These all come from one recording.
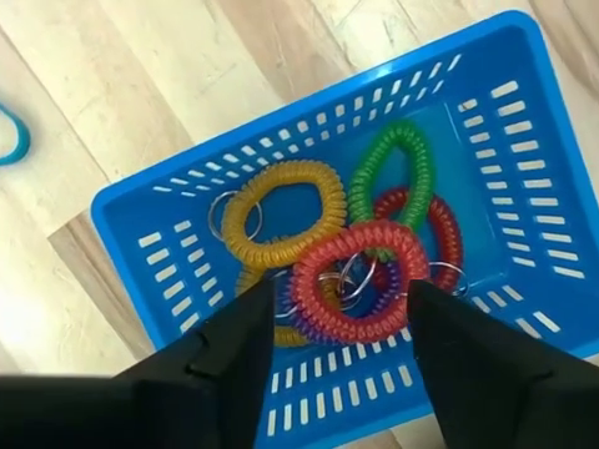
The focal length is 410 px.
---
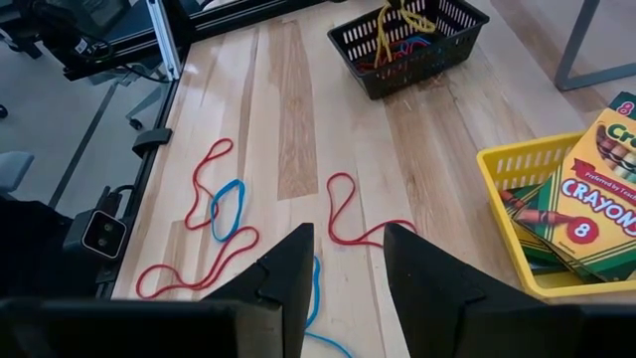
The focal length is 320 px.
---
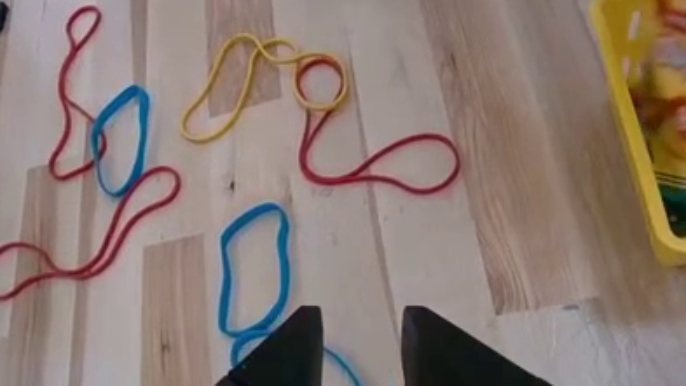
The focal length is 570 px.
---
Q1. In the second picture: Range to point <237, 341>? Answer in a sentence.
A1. I'd say 3.6 centimeters.

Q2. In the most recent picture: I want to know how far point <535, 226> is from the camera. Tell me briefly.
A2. 26.4 centimeters from the camera.

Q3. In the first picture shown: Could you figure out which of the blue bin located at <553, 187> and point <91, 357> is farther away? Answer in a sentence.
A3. Point <91, 357> is further.

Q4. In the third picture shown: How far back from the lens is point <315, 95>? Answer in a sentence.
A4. I'd say 32.7 centimeters.

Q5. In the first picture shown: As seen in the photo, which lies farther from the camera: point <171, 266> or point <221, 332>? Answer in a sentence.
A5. Point <171, 266> is the more distant one.

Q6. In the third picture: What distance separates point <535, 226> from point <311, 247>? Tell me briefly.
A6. Estimated: 10.7 centimeters.

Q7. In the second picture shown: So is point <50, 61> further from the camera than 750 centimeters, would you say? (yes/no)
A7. no

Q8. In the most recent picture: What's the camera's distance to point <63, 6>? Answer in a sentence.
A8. I'd say 42.1 centimeters.

